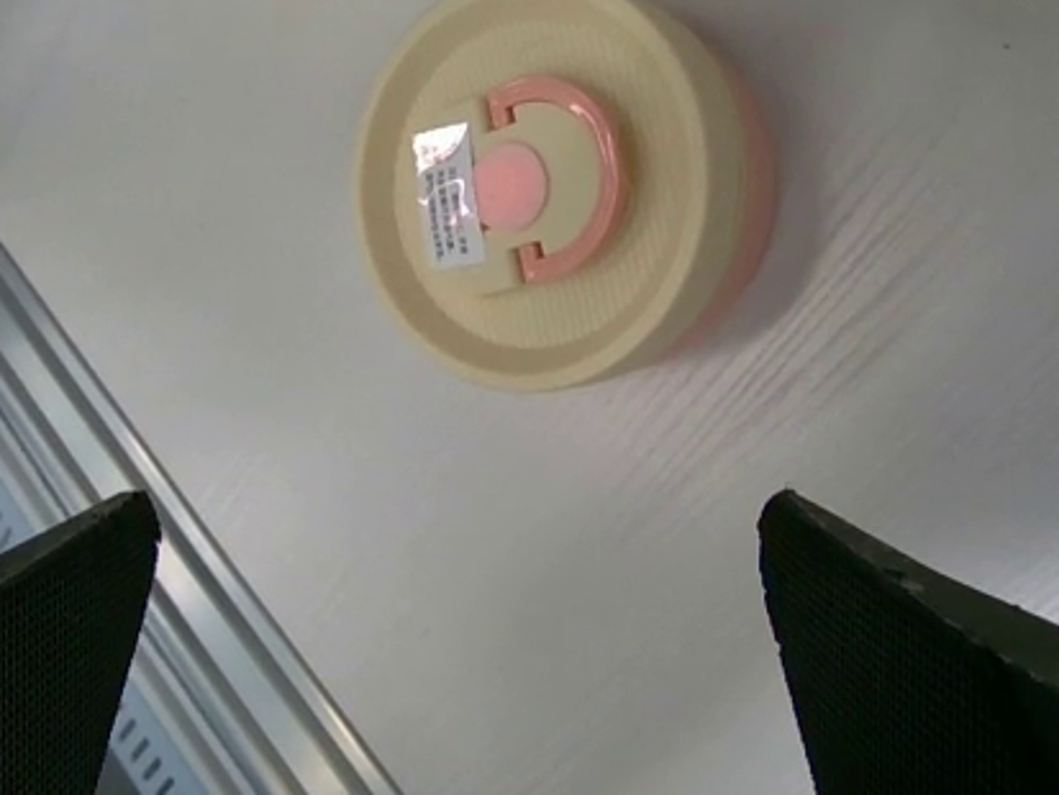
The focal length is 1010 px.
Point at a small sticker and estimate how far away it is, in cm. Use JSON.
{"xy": [447, 196], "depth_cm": 28.8}
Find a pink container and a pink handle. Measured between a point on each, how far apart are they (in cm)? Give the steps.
Pink container: at (555, 319), depth ≈ 28.2 cm
Pink handle: at (614, 196), depth ≈ 26.1 cm
Difference in the image plane ≈ 3.4 cm
Depth difference = 28.2 − 26.1 = 2.1 cm
Total distance = √(difference in the image plane² + depth difference²) = √(3.4² + 2.1²) = 4.0 cm
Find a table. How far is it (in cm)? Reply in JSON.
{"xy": [991, 267], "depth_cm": 27.5}
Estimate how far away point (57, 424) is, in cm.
48.9
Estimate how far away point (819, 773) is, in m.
0.126
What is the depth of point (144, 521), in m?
0.146
